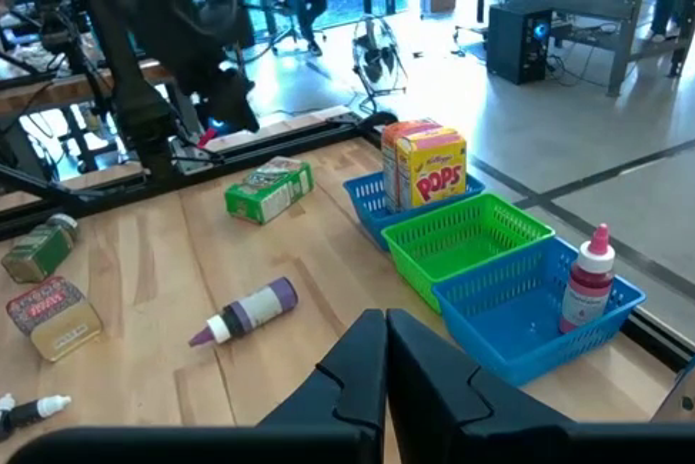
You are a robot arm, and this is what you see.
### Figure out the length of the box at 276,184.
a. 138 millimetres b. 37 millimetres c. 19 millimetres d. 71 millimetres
a.

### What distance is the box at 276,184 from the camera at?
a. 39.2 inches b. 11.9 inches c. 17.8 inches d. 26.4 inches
d.

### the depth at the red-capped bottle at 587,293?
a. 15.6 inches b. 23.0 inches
a.

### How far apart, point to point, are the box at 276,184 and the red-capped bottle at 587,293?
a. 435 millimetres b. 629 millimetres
a.

